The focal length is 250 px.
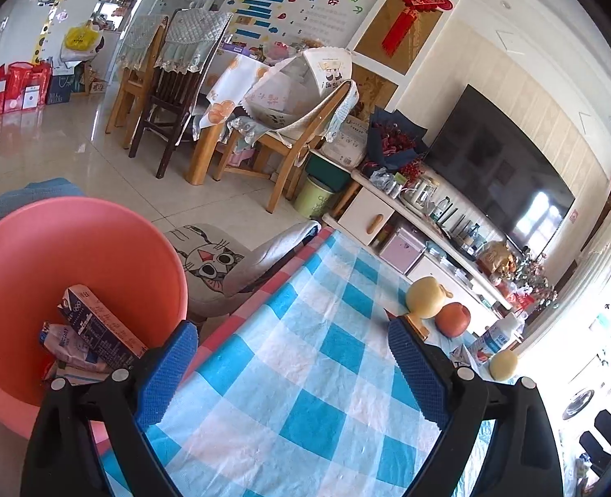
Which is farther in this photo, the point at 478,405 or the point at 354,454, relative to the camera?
the point at 354,454

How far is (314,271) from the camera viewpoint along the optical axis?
1.265 ft

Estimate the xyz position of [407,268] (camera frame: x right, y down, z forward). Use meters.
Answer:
(0.640, 0.125, 1.485)

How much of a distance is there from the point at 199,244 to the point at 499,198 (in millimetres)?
1857

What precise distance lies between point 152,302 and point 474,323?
1889 millimetres

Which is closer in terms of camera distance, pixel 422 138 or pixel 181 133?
pixel 181 133

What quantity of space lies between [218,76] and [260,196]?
2.750 feet

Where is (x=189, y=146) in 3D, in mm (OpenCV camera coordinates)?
(-911, -817, 1731)

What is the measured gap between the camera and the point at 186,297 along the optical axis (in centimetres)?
17.1

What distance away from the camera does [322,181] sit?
162.4cm

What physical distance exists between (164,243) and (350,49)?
1.96 m

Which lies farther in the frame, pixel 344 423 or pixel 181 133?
pixel 181 133

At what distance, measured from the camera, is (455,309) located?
443mm

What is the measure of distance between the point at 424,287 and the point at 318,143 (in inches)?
56.74

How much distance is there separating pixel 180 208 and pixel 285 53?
1053 millimetres

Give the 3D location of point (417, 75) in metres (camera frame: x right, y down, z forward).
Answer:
(0.809, -1.217, 1.343)

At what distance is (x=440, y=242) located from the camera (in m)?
1.40

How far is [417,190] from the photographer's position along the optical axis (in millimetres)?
1369

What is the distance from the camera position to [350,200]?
1.57m

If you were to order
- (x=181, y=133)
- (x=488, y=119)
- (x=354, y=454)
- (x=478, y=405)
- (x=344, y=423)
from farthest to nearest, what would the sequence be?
1. (x=488, y=119)
2. (x=181, y=133)
3. (x=344, y=423)
4. (x=354, y=454)
5. (x=478, y=405)

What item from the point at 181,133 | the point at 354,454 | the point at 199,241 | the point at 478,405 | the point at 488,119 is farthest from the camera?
the point at 488,119

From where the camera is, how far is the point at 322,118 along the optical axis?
1216mm

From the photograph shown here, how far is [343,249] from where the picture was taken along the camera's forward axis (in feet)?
1.69
